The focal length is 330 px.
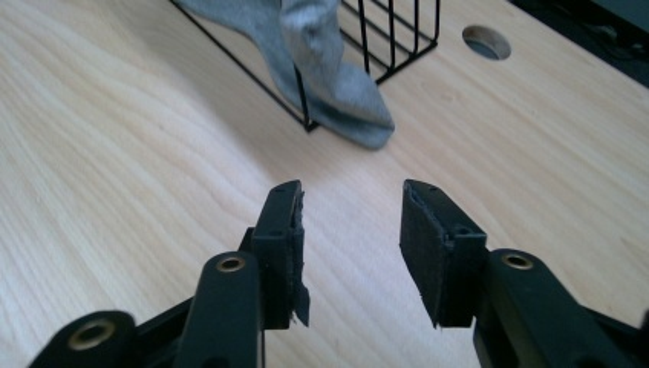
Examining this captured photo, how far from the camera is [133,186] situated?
0.190 m

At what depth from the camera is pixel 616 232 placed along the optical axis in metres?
0.232

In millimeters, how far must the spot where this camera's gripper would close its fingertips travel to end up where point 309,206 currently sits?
92

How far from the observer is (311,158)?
21.9 centimetres

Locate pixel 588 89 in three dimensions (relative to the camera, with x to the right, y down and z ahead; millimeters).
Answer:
(248, -88, 309)

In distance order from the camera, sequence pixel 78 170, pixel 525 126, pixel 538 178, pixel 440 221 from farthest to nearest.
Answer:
pixel 525 126
pixel 538 178
pixel 78 170
pixel 440 221

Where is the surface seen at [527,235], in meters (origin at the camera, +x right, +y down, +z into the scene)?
(0.134, 0.034, 0.218)

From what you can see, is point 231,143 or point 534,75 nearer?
point 231,143

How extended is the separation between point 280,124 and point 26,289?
0.161m

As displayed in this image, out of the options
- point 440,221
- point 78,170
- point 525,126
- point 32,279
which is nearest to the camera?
point 440,221

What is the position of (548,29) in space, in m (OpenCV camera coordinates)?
(0.236, -0.161, 0.347)

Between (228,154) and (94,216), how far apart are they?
0.080 metres

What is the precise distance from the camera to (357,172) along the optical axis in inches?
8.66

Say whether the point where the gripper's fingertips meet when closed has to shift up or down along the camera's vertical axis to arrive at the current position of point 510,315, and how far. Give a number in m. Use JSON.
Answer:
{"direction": "down", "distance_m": 0.016}

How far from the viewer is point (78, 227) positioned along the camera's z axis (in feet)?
0.570

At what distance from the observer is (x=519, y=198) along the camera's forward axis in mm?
232

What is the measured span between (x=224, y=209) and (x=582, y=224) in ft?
0.792

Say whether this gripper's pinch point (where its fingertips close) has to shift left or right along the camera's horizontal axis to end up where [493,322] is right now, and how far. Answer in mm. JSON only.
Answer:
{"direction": "right", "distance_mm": 25}

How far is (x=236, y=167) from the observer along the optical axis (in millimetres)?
207

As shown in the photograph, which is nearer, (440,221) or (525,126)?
(440,221)

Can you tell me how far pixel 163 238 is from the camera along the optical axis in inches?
7.03

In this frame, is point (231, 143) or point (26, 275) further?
point (231, 143)

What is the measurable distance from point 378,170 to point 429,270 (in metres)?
0.146

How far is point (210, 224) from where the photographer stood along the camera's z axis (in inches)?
7.34

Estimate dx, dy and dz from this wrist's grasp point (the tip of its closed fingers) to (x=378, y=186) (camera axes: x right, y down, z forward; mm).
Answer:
(27, -5, 105)

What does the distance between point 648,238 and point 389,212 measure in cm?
19.0

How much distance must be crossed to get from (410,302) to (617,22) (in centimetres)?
204.1
